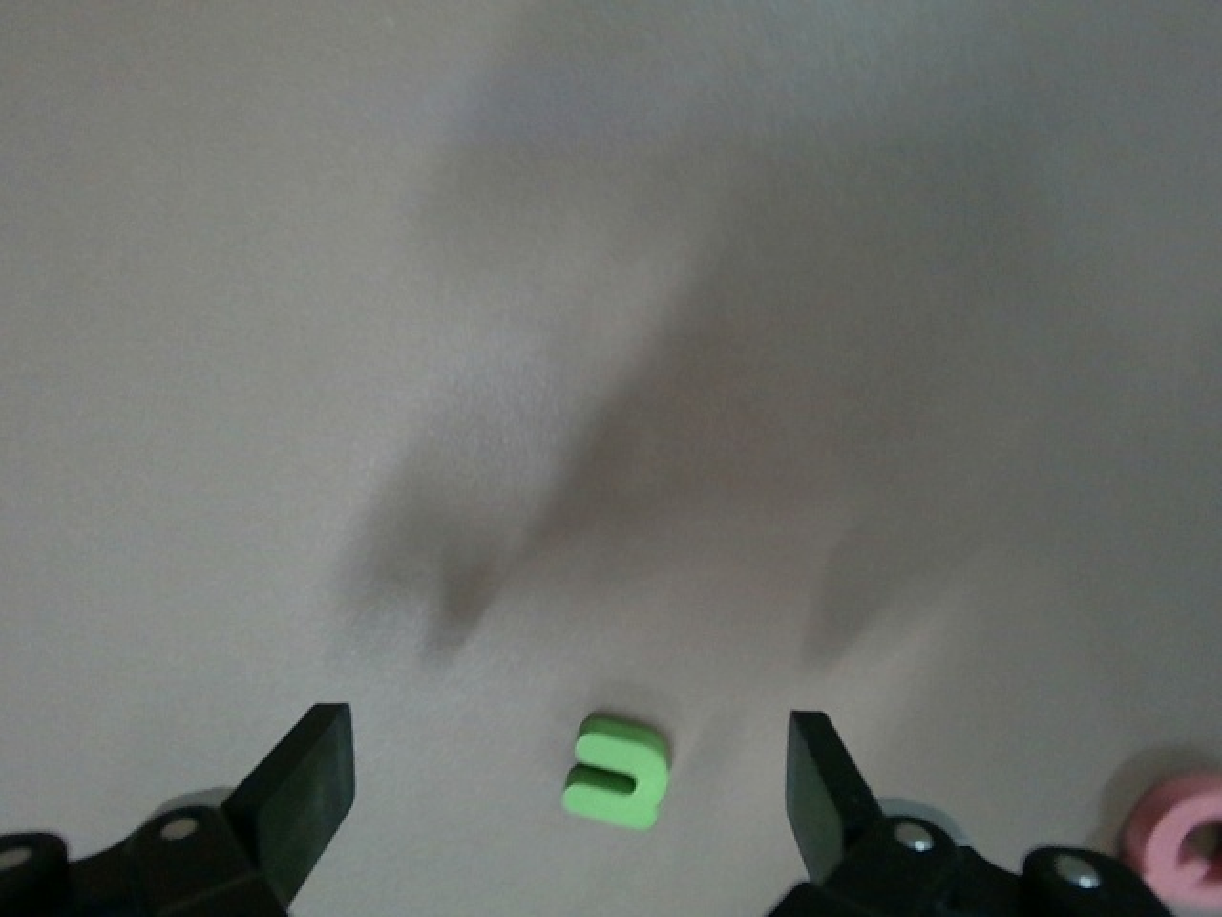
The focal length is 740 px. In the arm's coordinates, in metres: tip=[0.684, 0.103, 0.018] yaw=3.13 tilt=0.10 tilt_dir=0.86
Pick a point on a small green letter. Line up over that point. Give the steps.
Small green letter: pixel (617, 784)
Spot straight below the gripper: (581, 698)
Error right in the image ≈ 0.009 m
Error up in the image ≈ -0.020 m
Image right, in the arm's axes = (cos(yaw), sin(yaw)) = (cos(3.13), sin(3.13)) = (-1.000, 0.012)
Image up, in the arm's axes = (-sin(yaw), cos(yaw)) = (-0.012, -1.000)
Move = error right × image right + error up × image up = 0.009 × (-1.000, 0.012) + (-0.020) × (-0.012, -1.000) = (-0.009, 0.020) m
New position = tip + move = (0.684, 0.103) + (-0.009, 0.020) = (0.675, 0.123) m
Distance to move = √((-0.009)² + 0.020²) = 0.022 m
Lined up before the move (within 0.02 m)? 0.022 ≥ 0.02, so no
